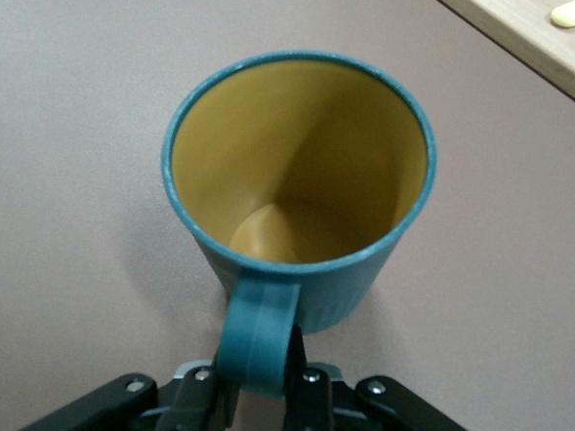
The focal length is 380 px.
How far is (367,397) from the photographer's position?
10.6cm

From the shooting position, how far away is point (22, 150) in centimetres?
22.6

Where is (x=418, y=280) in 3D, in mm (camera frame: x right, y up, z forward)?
(70, -35, 203)

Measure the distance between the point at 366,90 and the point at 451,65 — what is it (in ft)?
0.666

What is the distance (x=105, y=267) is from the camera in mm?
194

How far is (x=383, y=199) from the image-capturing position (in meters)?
0.159

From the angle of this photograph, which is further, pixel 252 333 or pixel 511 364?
pixel 511 364

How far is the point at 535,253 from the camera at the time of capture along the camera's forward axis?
0.216 m

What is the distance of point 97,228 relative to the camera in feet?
0.670

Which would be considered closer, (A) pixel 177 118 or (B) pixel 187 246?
(A) pixel 177 118

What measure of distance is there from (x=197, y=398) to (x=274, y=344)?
0.027m

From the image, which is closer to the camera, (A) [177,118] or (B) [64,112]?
(A) [177,118]

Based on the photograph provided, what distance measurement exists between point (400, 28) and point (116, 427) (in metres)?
0.330

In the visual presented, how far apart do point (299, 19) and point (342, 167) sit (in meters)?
0.198

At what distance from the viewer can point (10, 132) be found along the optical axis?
0.232 metres

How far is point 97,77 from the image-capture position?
26.0 cm

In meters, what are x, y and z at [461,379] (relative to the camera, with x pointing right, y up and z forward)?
(0.083, -0.079, 0.179)

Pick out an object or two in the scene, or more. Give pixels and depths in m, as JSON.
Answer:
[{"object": "cup", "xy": [300, 184], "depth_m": 0.192}]
